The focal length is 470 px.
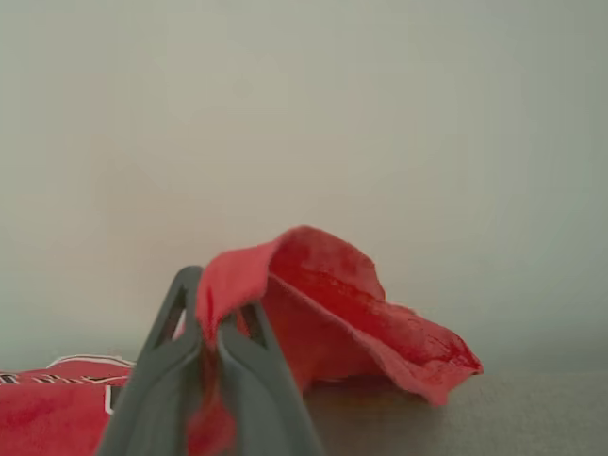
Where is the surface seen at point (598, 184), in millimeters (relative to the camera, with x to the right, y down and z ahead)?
(195, -28, 344)

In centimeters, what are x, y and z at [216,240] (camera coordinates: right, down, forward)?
(-7.7, 1.1, 40.1)

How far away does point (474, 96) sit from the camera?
1.086 feet

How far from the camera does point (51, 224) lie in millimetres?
418

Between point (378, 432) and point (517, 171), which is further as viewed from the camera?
point (517, 171)

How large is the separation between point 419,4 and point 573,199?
0.169 m

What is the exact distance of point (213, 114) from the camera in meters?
0.356

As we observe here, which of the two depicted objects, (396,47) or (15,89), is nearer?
(396,47)

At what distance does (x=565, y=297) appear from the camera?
14.98 inches

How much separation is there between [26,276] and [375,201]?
0.363 metres

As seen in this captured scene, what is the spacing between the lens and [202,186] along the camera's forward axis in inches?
15.01

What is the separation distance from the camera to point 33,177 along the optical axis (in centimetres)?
39.9

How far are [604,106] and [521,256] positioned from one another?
0.111 m

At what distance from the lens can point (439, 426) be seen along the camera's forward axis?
10.01 inches

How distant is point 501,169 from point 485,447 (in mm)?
192

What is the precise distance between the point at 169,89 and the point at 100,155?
0.088 meters

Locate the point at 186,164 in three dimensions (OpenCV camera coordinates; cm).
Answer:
(-9.7, -5.3, 37.5)

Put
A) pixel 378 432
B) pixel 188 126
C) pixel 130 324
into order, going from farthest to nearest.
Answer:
pixel 130 324 > pixel 188 126 > pixel 378 432

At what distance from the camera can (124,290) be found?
43.8cm

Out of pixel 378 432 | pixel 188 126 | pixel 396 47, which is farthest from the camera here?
pixel 188 126

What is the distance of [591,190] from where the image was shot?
0.346m

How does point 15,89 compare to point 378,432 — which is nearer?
point 378,432

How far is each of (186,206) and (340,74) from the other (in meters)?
0.162
